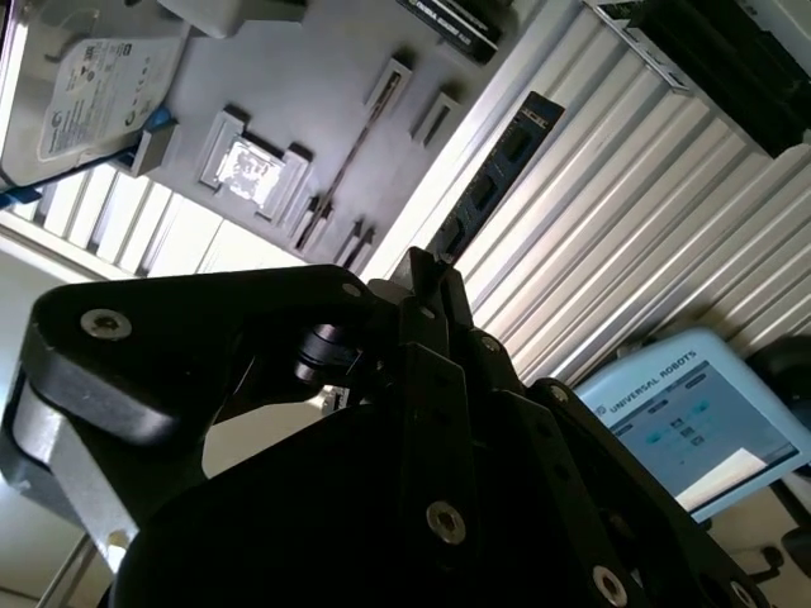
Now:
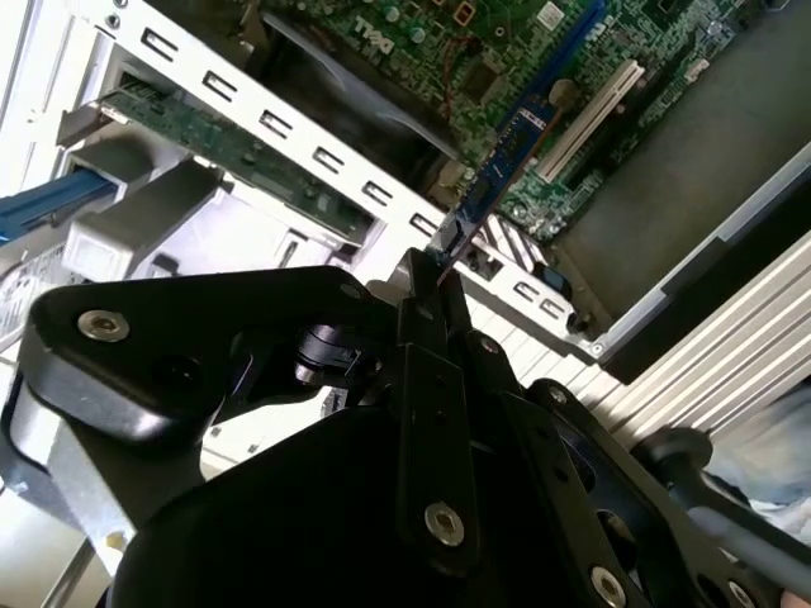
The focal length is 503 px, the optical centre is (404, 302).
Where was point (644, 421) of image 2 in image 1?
[762, 328]
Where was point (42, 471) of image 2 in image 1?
on the gripper
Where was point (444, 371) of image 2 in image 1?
on the gripper
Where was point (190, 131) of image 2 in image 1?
out of view
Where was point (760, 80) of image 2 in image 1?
out of view
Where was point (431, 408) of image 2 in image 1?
on the gripper
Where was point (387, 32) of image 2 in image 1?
out of view
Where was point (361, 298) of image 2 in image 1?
on the gripper
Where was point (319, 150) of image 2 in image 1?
out of view
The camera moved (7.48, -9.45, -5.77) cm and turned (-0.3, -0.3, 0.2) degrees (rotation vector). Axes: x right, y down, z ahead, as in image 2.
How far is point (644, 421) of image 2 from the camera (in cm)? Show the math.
Same point in image 1: (762, 328)
Lens distortion: small
With the camera's turn undone = (762, 328) rotated by (0.3, 0.3, -0.2) degrees = (766, 324)
Parallax in x = 766 - 644 = 122 px
Pixels from centre = 766 - 404 = 362 px
Depth = (focal length × move right - pixels from centre × move ahead) / parallax = (503 × 7.48 - 362 × (-5.77)) / 122 = (3762.44 - (-2088.74)) / 122 = 5851.18 / 122 = 48.0 cm
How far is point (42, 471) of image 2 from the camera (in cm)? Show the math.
Same point in image 1: it moves with the camera, so can't triangulate
Depth by eye ≈ 7.4 cm
